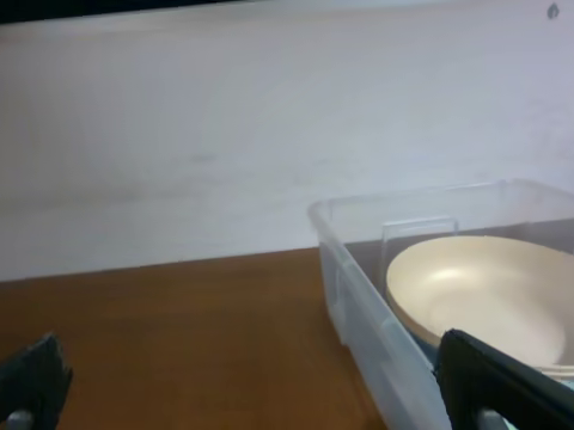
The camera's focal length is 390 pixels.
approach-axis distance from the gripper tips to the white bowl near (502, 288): 276 mm
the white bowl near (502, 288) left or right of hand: right
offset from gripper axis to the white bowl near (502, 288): right by 272 mm, down by 186 mm
